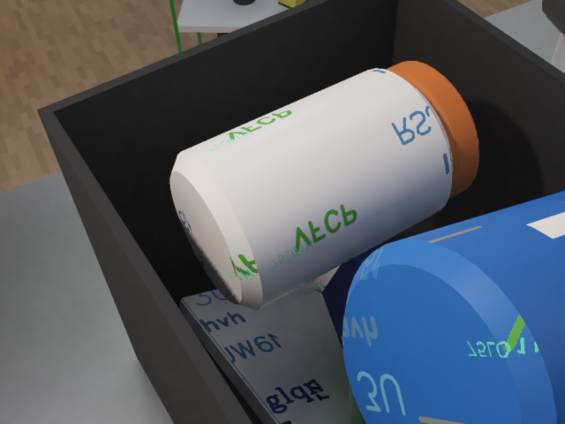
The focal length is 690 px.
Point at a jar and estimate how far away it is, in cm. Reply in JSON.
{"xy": [323, 179], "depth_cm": 26.6}
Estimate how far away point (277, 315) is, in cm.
39.4
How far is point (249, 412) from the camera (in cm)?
43.5
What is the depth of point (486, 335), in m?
0.180
